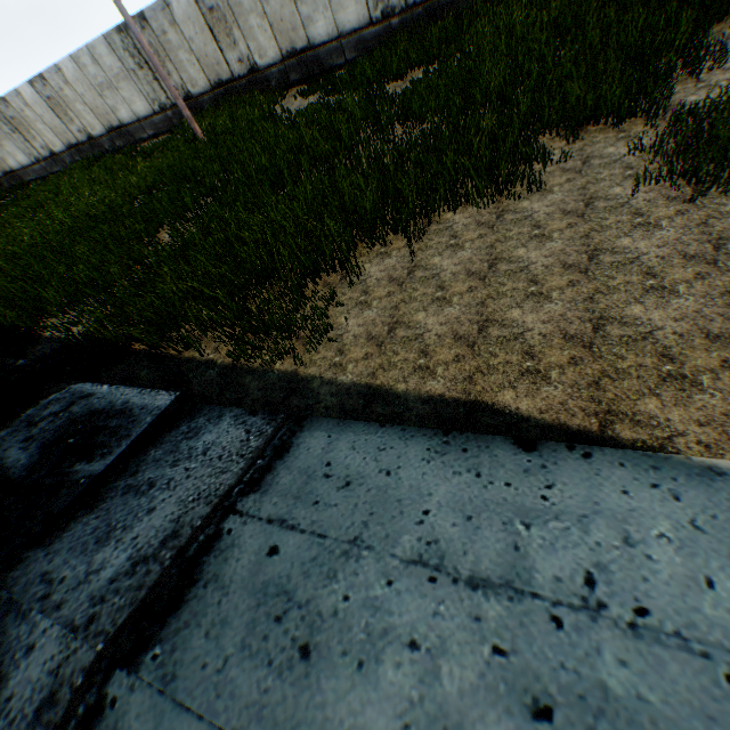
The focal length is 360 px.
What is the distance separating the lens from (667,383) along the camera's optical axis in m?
2.80

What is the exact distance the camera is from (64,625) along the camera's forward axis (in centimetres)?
248

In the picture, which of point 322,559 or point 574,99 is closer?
point 322,559

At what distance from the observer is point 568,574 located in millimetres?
2045

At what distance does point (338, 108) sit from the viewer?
9.71 meters

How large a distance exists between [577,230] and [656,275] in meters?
1.04

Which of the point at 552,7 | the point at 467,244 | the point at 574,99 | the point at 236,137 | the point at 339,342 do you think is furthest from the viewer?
the point at 236,137

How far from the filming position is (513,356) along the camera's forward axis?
134 inches

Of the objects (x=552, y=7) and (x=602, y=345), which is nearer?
(x=602, y=345)

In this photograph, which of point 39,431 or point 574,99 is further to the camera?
point 574,99

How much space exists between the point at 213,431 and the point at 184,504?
931mm

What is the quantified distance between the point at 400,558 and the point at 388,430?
46.8 inches

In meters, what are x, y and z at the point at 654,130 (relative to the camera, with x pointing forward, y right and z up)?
(4.41, 3.49, 2.83)

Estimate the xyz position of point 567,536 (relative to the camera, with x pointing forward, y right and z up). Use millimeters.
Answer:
(2215, 1229, -1042)

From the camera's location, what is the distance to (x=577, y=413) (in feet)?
9.48

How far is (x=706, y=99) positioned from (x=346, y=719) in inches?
283

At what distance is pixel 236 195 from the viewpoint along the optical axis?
8.34m

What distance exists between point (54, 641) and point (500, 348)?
13.4 feet

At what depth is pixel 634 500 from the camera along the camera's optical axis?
230 centimetres

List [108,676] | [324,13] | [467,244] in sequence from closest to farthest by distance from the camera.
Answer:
[108,676] → [467,244] → [324,13]

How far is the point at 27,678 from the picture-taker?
7.66 ft

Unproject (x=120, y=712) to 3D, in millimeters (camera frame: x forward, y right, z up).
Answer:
(2031, -1362, -1933)

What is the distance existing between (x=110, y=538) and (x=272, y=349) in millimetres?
2428
